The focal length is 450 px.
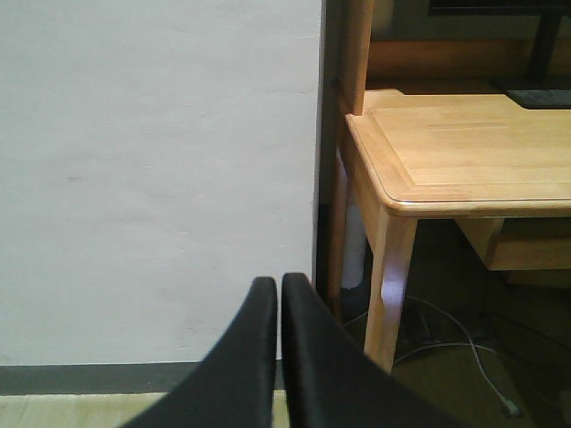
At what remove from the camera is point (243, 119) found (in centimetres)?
78.6

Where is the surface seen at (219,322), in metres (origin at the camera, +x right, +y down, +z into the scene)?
(-0.152, 0.251, 1.055)

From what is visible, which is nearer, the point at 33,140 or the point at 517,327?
the point at 33,140

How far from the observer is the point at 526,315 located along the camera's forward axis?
142.2 centimetres

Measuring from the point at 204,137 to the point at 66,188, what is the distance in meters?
0.286

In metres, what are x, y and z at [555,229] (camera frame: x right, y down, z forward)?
(0.349, 0.020, 0.597)

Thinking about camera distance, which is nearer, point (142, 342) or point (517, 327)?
point (142, 342)

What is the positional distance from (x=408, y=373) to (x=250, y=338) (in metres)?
1.269

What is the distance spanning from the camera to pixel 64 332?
3.447 ft

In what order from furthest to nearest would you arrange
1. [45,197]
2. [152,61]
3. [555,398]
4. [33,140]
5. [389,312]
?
[555,398], [45,197], [33,140], [152,61], [389,312]

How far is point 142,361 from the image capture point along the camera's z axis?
111.2 cm

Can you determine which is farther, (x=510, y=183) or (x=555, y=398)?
(x=555, y=398)

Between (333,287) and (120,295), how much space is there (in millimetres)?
575

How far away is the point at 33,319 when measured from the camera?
102.6 centimetres

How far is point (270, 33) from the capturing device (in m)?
0.709

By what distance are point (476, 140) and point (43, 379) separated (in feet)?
3.623

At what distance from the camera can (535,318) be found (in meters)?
1.411

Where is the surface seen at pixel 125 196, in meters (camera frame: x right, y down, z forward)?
(-0.306, -0.033, 0.861)

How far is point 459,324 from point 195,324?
802mm

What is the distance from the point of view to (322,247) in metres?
1.265

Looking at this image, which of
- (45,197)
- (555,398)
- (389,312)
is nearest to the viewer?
(389,312)

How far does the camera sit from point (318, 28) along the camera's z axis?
0.707 metres

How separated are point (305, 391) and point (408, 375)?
1.273 meters
